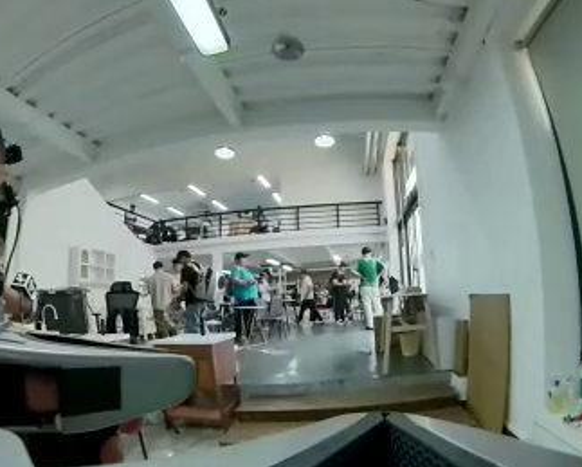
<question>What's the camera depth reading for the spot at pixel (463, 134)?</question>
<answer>183 cm</answer>
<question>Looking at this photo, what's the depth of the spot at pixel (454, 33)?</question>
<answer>154 cm</answer>
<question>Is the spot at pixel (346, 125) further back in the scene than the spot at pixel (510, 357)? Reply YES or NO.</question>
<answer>YES</answer>
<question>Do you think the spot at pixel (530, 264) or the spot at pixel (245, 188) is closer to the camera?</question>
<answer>The spot at pixel (530, 264)</answer>
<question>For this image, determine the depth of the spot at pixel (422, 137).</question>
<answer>305 cm</answer>
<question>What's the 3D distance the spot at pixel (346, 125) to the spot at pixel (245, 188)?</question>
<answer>284 cm</answer>
